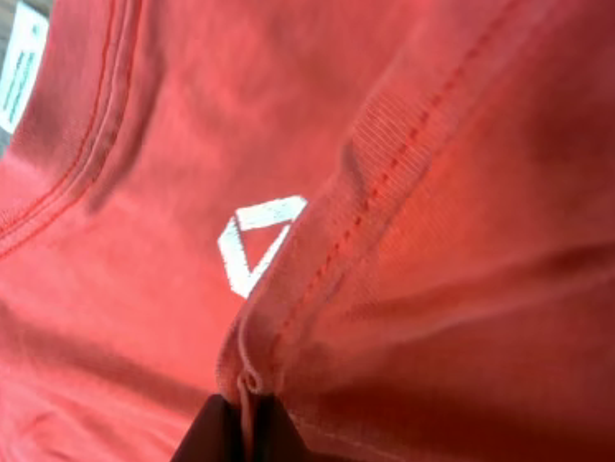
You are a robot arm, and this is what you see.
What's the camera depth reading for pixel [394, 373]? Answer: 16.2 centimetres
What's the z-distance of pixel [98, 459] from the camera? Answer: 19.6 centimetres
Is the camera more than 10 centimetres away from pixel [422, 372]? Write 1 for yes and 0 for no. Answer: 1
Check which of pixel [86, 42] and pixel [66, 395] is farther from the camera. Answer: Pixel [66, 395]
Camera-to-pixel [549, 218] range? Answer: 13.8 centimetres
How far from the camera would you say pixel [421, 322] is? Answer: 15.3 centimetres
